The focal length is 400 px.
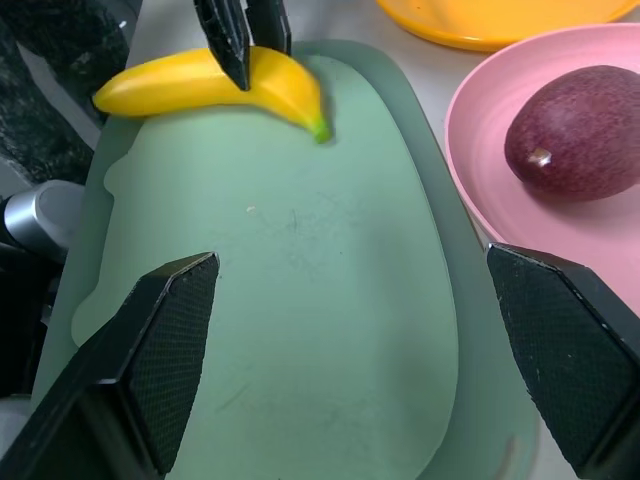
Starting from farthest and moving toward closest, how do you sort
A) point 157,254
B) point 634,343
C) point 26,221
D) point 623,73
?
point 26,221
point 157,254
point 623,73
point 634,343

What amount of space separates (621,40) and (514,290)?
239 millimetres

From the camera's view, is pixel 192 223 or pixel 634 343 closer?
pixel 634 343

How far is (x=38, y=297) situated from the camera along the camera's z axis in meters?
0.36

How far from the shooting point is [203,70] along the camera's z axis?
9.94 inches

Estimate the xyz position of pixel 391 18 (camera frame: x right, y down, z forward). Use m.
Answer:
(0.059, -0.168, 0.298)

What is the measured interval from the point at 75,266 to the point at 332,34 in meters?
0.25

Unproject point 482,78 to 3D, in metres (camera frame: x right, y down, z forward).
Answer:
(0.100, -0.095, 0.233)

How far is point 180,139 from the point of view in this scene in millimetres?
264

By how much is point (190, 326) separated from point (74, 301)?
6.56 inches

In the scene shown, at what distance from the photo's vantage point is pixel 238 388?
0.17 metres

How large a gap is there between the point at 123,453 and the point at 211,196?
0.615 feet

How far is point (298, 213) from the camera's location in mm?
219

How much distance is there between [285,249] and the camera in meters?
0.21

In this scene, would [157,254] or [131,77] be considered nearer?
[157,254]

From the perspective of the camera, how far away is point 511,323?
0.09 metres

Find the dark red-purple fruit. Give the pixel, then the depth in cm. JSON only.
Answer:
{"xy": [572, 147], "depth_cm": 16.2}

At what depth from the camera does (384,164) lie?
22.8cm
